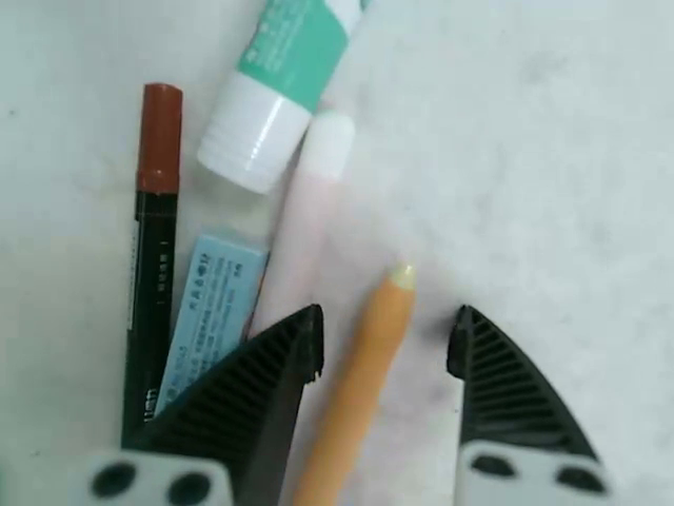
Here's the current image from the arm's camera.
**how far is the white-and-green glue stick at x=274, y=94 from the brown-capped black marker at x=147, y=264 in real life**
Approximately 60mm.

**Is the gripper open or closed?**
Open

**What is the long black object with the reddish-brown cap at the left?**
It is a marker pen.

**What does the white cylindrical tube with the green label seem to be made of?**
Plastic

